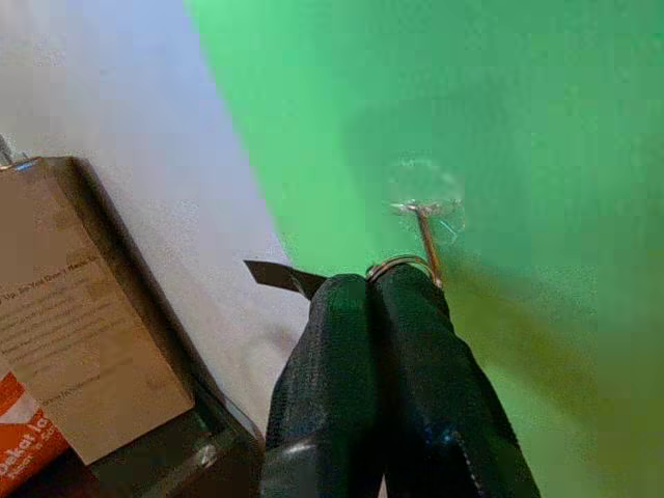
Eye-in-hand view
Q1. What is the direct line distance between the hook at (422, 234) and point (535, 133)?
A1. approx 1.7 inches

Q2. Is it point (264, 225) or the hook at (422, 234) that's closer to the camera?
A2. Going with the hook at (422, 234).

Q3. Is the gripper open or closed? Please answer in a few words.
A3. Closed, or nearly so.

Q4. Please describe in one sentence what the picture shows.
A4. A gripper with black fingers holds a metal ring near a small hook on a green surface, with a brown box-like object and an orange item at the left.

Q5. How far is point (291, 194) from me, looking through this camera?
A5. Maybe 6.8 inches.

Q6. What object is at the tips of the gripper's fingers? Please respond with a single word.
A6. Ring

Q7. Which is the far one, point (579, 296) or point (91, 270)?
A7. Point (91, 270) is further away.

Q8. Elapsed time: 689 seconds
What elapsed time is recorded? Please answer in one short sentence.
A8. The recorded elapsed time is 689 seconds.

